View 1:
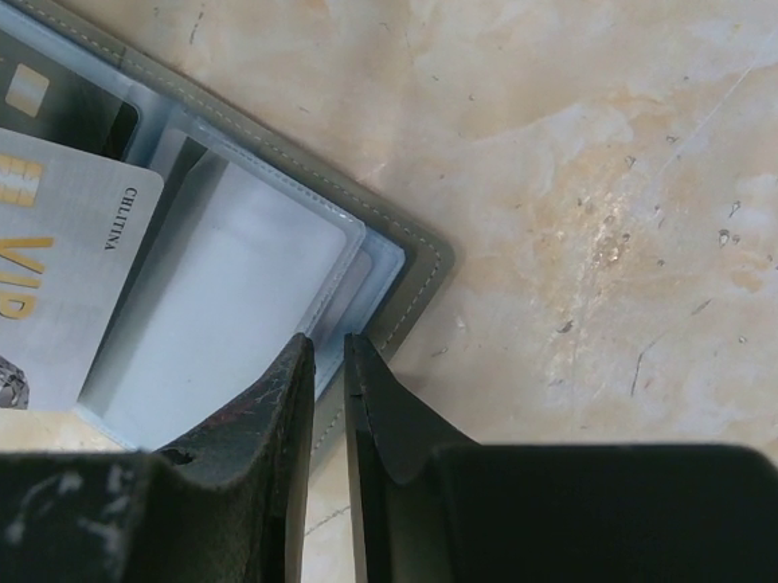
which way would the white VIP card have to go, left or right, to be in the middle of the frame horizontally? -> Right.
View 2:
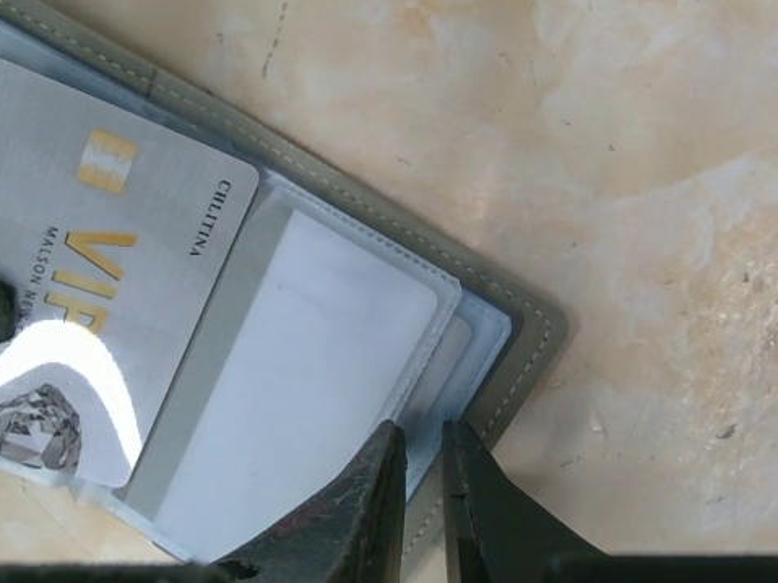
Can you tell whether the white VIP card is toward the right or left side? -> Left.
